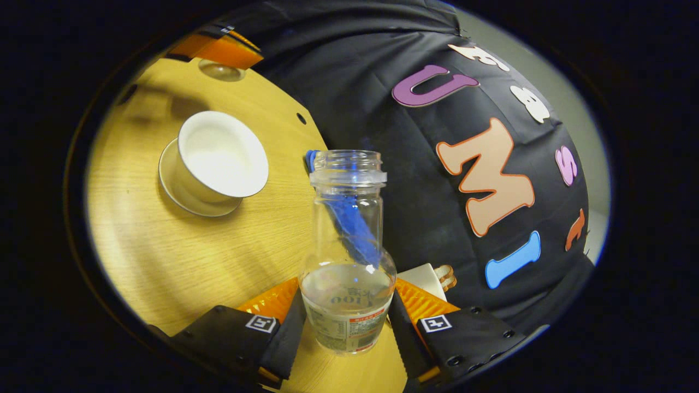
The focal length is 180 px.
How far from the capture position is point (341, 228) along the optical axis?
0.285 feet

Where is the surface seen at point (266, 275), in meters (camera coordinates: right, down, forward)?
(-0.086, 0.088, 0.153)

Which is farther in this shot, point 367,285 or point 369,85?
point 369,85

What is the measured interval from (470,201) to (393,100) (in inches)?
19.77

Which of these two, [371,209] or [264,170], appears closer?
[371,209]

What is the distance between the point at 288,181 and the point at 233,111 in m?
0.20

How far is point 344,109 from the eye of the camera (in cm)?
61.7

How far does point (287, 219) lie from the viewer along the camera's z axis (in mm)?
250

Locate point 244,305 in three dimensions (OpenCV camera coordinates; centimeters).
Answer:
(-6.6, 7.5, 7.7)

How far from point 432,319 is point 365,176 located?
0.09 metres

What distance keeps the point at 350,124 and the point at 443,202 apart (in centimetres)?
46.9

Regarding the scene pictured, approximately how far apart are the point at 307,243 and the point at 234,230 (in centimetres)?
12.7

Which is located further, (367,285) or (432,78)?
(432,78)

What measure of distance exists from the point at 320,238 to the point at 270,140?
31.6cm

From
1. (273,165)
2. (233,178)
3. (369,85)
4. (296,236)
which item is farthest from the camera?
(369,85)

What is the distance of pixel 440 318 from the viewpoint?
62mm

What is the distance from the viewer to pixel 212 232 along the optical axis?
12.4 cm

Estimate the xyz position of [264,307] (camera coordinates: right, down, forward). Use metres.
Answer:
(-0.053, 0.075, 0.080)

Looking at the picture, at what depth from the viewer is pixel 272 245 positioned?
19.0cm

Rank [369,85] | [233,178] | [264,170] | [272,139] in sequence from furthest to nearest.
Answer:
[369,85], [272,139], [264,170], [233,178]

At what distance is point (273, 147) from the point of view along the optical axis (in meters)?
0.32

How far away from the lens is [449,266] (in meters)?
0.39

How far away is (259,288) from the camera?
13.3cm
